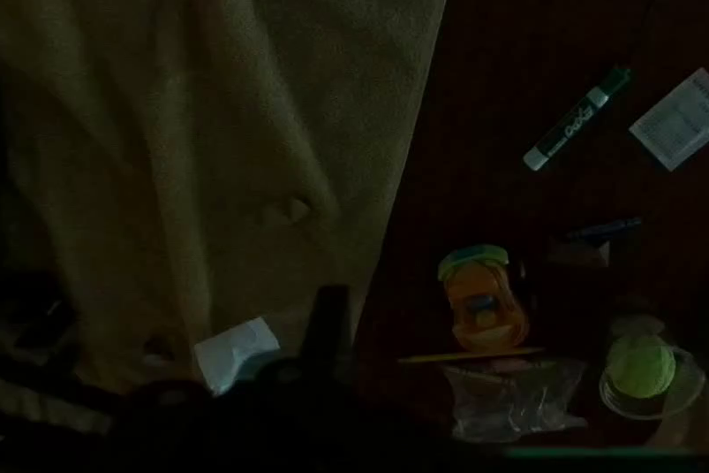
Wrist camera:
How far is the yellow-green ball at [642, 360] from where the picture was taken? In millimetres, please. 611 millimetres
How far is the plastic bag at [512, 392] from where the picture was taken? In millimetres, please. 739 millimetres
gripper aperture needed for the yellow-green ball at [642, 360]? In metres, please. 0.062 metres
